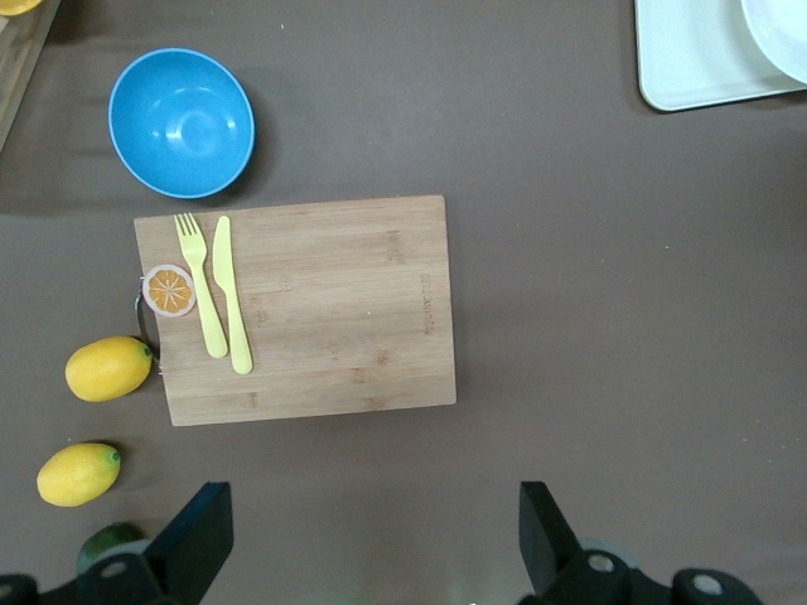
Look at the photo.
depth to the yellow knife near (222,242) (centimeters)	51.5
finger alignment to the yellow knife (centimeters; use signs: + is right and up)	(-18.6, +10.0)
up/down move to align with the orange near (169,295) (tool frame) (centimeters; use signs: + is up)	+4.4
